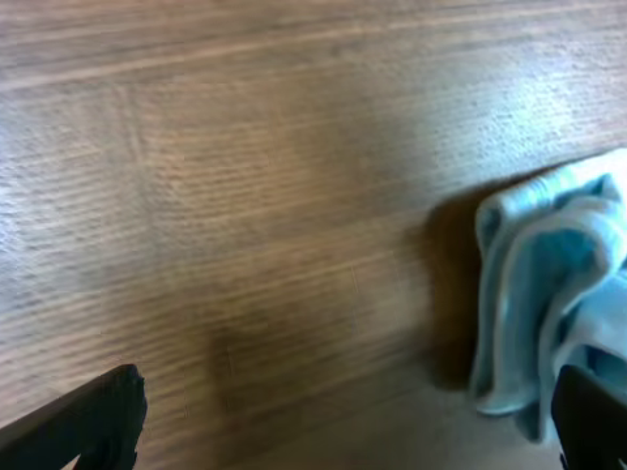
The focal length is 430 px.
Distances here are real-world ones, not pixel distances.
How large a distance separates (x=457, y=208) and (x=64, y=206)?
0.391ft

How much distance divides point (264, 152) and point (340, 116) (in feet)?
0.085

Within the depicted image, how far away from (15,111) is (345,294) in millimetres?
101

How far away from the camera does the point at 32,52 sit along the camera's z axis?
4.27 inches

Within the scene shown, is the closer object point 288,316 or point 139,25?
point 139,25

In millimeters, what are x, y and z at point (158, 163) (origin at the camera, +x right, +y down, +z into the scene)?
(-42, -19, 119)

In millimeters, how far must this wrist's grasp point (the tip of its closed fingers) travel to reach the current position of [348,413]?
59

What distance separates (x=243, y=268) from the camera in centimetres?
13.0

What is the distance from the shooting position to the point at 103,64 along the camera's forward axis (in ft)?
0.369

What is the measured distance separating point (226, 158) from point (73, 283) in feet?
0.172

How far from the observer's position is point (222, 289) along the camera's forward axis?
0.423ft

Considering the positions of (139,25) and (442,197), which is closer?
(139,25)

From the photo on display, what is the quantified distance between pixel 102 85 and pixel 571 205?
0.143 meters

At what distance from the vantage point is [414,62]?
0.134 m

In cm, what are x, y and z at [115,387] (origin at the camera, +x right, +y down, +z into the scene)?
(-3.9, 3.0, 8.8)

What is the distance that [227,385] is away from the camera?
0.134 meters

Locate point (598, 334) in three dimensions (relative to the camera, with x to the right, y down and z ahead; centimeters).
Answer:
(8.4, 2.9, 11.7)

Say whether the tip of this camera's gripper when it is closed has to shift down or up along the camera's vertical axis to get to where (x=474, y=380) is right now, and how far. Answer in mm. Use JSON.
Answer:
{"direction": "down", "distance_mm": 21}

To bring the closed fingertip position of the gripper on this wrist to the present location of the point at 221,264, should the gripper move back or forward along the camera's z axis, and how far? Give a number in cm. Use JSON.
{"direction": "forward", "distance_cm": 3.3}

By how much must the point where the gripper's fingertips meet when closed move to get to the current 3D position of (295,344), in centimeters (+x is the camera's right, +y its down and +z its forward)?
(-1.3, 0.1, 4.3)

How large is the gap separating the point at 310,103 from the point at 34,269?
0.086 m

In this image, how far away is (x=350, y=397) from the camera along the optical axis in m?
0.146

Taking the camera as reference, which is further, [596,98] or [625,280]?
[596,98]

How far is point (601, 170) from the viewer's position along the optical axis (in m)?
0.149

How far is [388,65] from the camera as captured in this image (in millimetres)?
132
